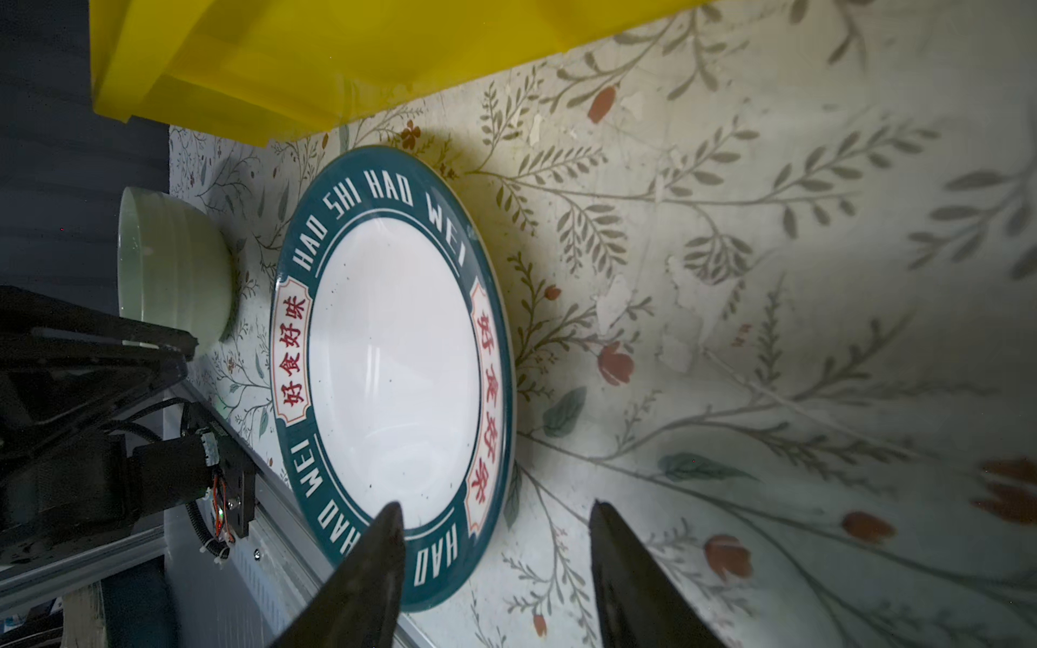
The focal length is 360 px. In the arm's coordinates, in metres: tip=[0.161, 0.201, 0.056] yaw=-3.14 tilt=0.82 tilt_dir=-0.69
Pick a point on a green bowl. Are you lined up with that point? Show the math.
Green bowl: pixel (168, 274)
Spot straight below the gripper: (575, 470)
Error right in the picture ≈ -0.322 m
Error up in the picture ≈ 0.086 m
Picture right, in the arm's axes = (cos(yaw), sin(yaw)) = (cos(-3.14), sin(-3.14)) = (-1.000, -0.002)
Picture up, in the arm's axes = (-sin(yaw), cos(yaw)) = (0.002, -1.000)
Move = error right × picture right + error up × picture up = -0.322 × (-1.000, -0.002) + 0.086 × (0.002, -1.000) = (0.322, -0.085) m
Goal = tip + move = (0.161, 0.201) + (0.322, -0.085) = (0.483, 0.116) m
Length of the move = √(0.322² + (-0.085)²) = 0.333 m
Lined up (within 0.02 m)? 0.333 ≥ 0.02, so no
